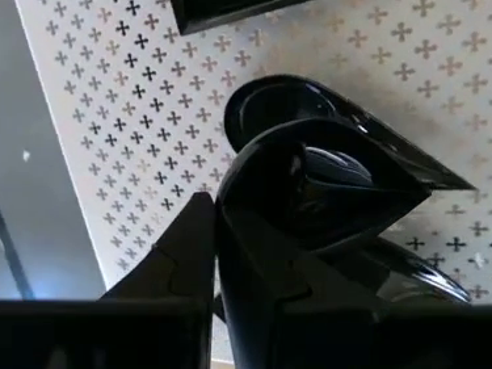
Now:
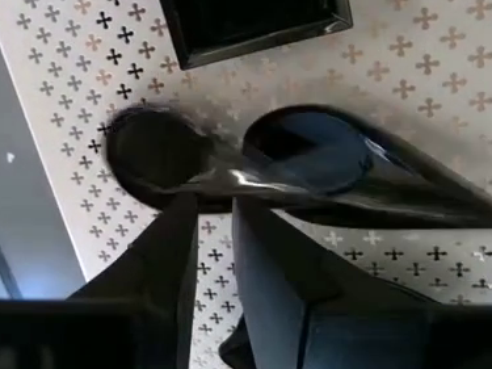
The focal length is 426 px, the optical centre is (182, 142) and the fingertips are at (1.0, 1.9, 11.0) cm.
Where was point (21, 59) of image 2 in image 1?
[40, 31]
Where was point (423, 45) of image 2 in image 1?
[397, 14]
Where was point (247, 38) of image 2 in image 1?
[239, 8]
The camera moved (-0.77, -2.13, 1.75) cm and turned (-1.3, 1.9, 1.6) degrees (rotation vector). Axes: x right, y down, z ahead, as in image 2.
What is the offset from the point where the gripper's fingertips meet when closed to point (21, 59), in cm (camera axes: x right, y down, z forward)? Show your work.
Match in image 1: (40, 31)
Lens distortion: small
Corrected for the turn = (40, 31) rotated by (1.3, -1.9, -1.6) degrees = (20, 24)
Parallax in y = 24 - 59 = -35 px
Pixels from centre = 24 - 142 = -118 px
Depth = (focal length * move down - pixels from centre * move ahead) / parallax = (426 * (-2.13) - (-118) * 1.75) / (-35) = (-907.38 - (-206.5)) / (-35) = -700.88 / (-35) = 20.0 cm
Right of the camera = (x - centre x) * depth / focal length = (21 - 182) * 20.0 / 426 = -7.6 cm
Down from the camera = (y - centre y) * depth / focal length = (59 - 142) * 20.0 / 426 = -3.9 cm
From the fingertips = (right, down, depth) - fingertips = (-7.6, -3.9, 20.0) - (1.0, 1.9, 11.0) = (-8.6, -5.8, 9.0) cm
Between the fingers? no
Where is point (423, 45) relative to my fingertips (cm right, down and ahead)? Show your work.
Match in image 1: (397, 14)
Lens distortion: small
Corrected for the turn = (397, 14) rotated by (1.3, -1.9, -1.6) degrees = (377, 0)
Parallax in x = 377 - 423 = -46 px
Pixels from centre = 377 - 182 = 195 px
Depth = (focal length * move right - pixels from centre * move ahead) / parallax = (426 * (-0.77) - 195 * 1.75) / (-46) = (-328.02 - 341.25) / (-46) = -669.27 / (-46) = 14.5 cm
Right of the camera = (x - centre x) * depth / focal length = (423 - 182) * 14.5 / 426 = 8.2 cm
Down from the camera = (y - centre y) * depth / focal length = (45 - 142) * 14.5 / 426 = -3.3 cm
From the fingertips = (right, down, depth) - fingertips = (8.2, -3.3, 14.5) - (1.0, 1.9, 11.0) = (7.2, -5.2, 3.5) cm
Between the fingers? no
